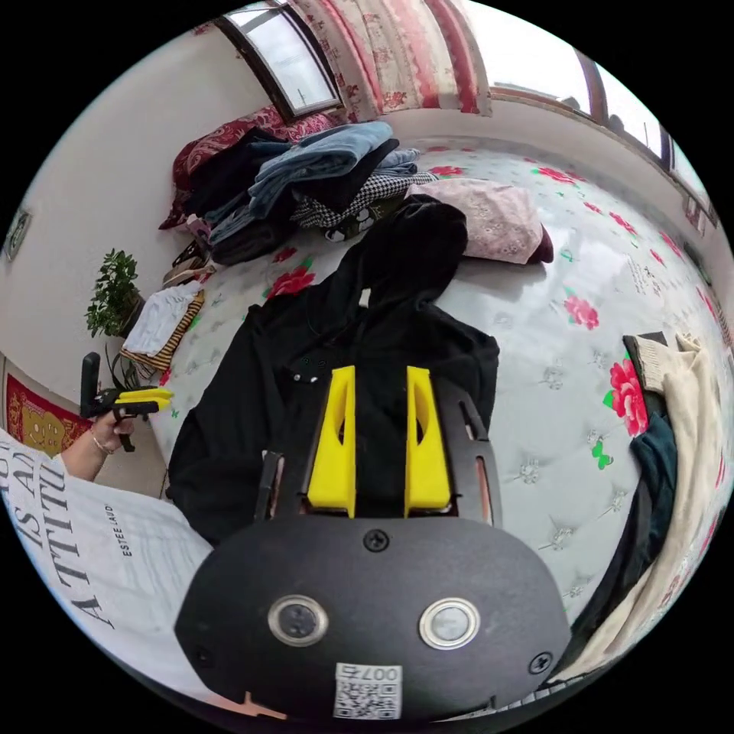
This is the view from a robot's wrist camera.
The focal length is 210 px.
1. Guess how far pixel [503, 225] is from the lens. In meters, please.
0.286 m.
2. What's the additional depth of pixel [202, 239] compared with pixel [354, 232] (meters)?
0.356 m.
3. Can you see whether pixel [195, 273] or pixel [411, 240] is farther from the camera?
Pixel [195, 273].
4. please estimate depth for pixel [246, 391]
In meters, please.
0.363 m.
